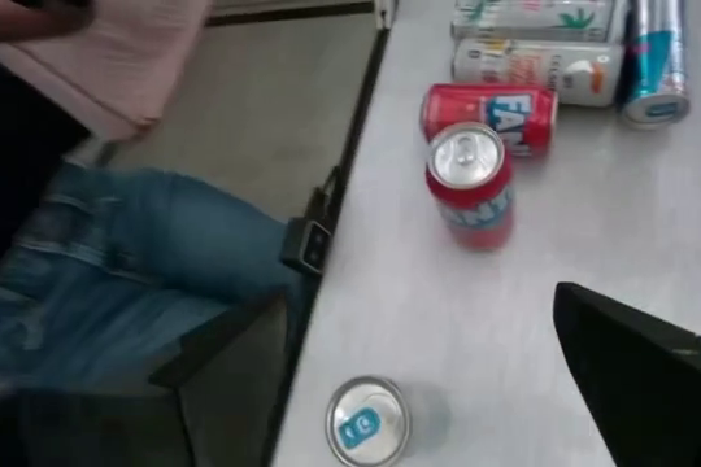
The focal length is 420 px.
Nudge the silver can at (368, 413) a little rightward in the picture: are the red can at (512, 108) and the silver can at (368, 413) then further apart or closer together?
Closer together
Suppose I rotate this shot 90° clockwise to make it portrait. Will the silver can at (368, 413) sit higher or lower in the frame than the blue-and-silver can at (656, 103)?
Higher
If the robot exchanged the positions of the blue-and-silver can at (656, 103) and the red can at (512, 108), would the blue-and-silver can at (656, 103) appear on the right or left of the red can at (512, 108)?
Left
Starting at the camera, which would the arm touch after the longer straight move, the silver can at (368, 413) or the red can at (512, 108)?
The red can
